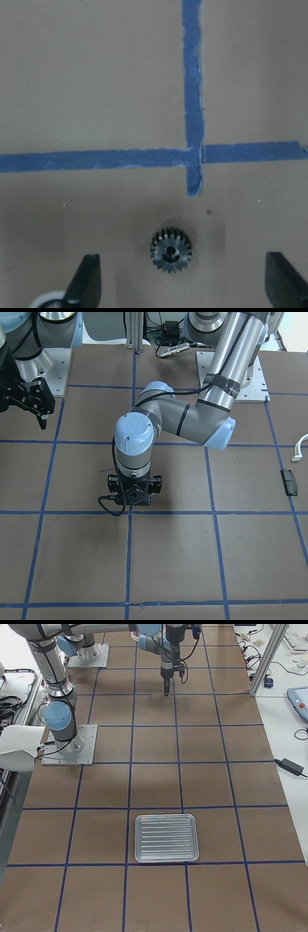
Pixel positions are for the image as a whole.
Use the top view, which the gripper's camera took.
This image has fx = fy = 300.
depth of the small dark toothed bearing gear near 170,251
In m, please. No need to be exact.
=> approximately 0.16 metres
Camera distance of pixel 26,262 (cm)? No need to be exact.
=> approximately 17 centimetres
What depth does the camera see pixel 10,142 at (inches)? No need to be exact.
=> approximately 6 inches
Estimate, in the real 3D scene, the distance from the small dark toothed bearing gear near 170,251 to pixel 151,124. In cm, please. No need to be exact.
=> approximately 7 centimetres
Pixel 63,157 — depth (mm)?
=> approximately 159 millimetres
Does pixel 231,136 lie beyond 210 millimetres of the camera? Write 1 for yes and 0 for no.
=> 0
